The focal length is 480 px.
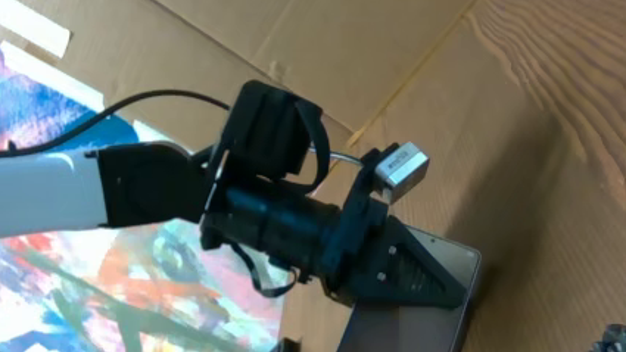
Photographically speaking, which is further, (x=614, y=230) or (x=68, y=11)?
(x=68, y=11)

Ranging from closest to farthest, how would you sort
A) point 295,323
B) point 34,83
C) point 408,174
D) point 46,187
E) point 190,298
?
point 46,187 → point 408,174 → point 295,323 → point 34,83 → point 190,298

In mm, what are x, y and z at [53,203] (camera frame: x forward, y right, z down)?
(330, -175, 19)

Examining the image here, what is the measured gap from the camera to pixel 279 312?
1087 millimetres

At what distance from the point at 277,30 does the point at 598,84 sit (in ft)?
1.695

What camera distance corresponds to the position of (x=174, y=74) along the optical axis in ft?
2.706

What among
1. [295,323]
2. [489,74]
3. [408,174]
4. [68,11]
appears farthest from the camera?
[68,11]

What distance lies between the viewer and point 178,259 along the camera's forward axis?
1.033m

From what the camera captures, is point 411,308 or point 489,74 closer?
point 411,308

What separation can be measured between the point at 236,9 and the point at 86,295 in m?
0.756

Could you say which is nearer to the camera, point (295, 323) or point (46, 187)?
point (46, 187)

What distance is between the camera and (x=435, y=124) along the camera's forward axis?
0.582 m

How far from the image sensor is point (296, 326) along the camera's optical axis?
618 mm

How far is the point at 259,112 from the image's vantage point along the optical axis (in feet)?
1.202

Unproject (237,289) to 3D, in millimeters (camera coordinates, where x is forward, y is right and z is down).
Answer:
(1062, -166, 254)

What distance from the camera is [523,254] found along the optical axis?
0.328 metres

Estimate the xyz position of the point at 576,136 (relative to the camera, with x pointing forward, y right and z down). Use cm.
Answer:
(34.7, 19.6, -3.0)

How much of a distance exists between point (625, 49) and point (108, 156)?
385 millimetres

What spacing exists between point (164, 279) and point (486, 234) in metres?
0.853

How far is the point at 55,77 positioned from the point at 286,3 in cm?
42.7

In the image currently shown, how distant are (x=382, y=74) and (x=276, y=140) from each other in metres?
0.456

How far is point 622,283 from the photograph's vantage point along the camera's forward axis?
0.249m

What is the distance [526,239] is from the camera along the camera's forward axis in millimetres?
334
